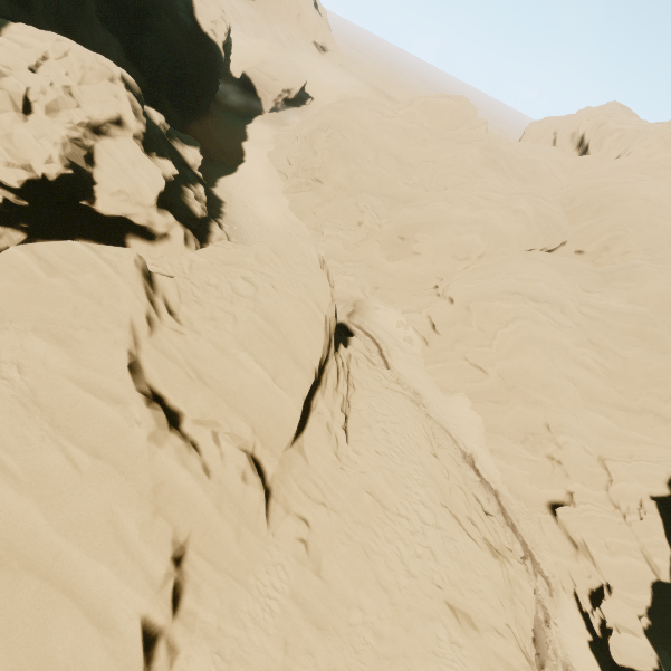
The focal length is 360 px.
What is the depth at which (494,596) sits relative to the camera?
13181 mm

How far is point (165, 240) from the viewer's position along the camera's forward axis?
25.0 metres

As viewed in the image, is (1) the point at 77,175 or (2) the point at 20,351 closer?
(2) the point at 20,351

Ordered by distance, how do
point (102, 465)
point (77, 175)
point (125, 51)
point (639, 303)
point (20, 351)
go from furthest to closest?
point (125, 51) > point (639, 303) > point (77, 175) > point (20, 351) > point (102, 465)

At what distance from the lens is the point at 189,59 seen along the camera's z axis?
40.6 meters

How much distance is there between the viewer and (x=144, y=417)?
8343 millimetres

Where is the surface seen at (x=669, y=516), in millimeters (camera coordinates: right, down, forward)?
(18246, 9889, 19048)

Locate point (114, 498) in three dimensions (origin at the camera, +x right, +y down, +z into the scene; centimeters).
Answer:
(-476, 352, 773)

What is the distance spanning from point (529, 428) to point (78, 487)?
26.0m

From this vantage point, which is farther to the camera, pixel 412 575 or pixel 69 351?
pixel 412 575

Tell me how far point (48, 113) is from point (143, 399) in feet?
65.9

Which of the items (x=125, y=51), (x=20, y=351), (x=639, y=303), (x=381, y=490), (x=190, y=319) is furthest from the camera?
(x=125, y=51)

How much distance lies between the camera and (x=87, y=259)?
999cm

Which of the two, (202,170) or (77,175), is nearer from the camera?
(77,175)

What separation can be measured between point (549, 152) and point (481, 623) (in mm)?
47677

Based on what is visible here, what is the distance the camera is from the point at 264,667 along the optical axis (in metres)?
8.32

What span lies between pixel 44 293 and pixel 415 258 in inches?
1149

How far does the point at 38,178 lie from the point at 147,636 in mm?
20992

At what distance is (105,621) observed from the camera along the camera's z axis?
711 centimetres

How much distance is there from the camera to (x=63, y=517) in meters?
7.44

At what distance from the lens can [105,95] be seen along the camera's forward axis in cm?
2251

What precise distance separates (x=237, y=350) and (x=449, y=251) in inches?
979

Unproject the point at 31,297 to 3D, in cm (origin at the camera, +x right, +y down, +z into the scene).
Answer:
(-789, -98, 946)
